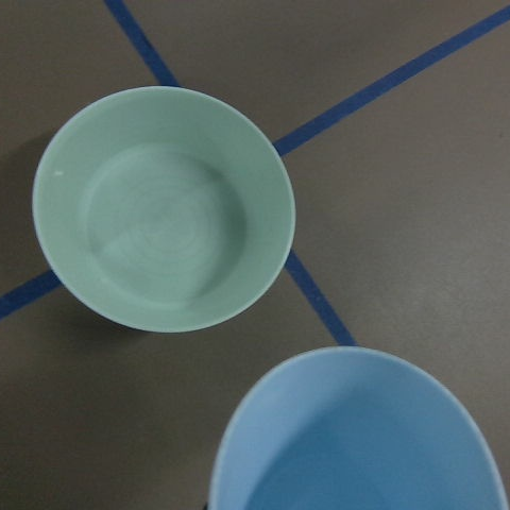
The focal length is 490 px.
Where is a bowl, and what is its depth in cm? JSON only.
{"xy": [164, 204], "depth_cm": 26.4}
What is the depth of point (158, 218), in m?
0.262
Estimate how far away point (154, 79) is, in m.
0.277
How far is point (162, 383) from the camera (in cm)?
25.2
